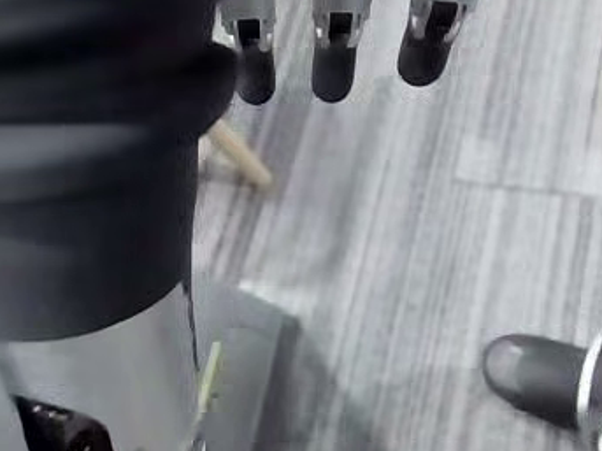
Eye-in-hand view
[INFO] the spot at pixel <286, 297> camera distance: 569 millimetres
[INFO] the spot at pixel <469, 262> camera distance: 518 millimetres
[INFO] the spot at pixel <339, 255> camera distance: 565 millimetres
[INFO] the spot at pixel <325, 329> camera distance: 544 millimetres
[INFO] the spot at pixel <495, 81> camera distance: 572 millimetres
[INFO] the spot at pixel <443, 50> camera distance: 151 millimetres
